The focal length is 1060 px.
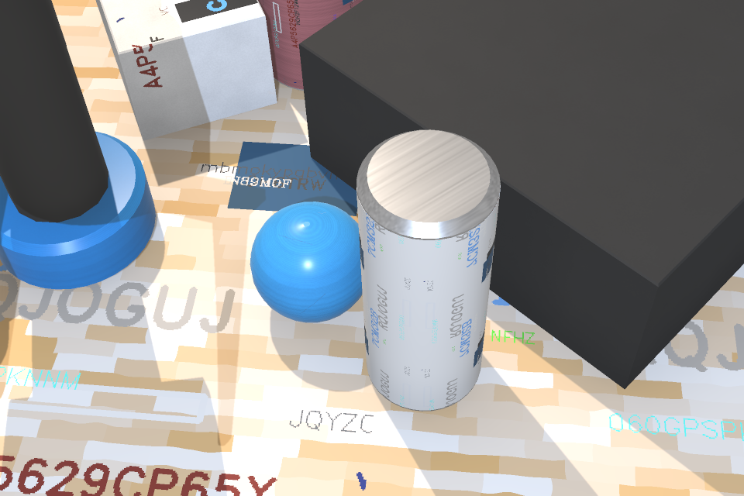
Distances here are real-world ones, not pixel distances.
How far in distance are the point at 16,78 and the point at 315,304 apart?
0.159 metres

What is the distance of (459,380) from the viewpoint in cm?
46.0

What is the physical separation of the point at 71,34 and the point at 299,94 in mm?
151

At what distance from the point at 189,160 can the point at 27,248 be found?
0.361 ft

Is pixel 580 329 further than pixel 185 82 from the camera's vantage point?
No

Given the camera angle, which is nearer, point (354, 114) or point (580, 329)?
point (580, 329)

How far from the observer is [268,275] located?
473 mm

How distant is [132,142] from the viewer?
58.3cm

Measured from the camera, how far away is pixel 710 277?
0.480 metres

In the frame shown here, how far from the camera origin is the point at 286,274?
1.537 feet

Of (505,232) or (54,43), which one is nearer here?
(54,43)

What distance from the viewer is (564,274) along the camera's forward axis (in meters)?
0.460

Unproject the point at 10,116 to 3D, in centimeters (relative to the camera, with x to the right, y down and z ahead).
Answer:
(-15.3, -5.6, 44.8)

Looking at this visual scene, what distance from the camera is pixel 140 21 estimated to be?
1.793 ft

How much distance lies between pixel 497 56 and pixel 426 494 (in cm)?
20.4

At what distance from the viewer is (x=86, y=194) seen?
1.646 ft

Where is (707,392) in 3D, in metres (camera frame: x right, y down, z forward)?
(0.152, 0.066, 0.480)
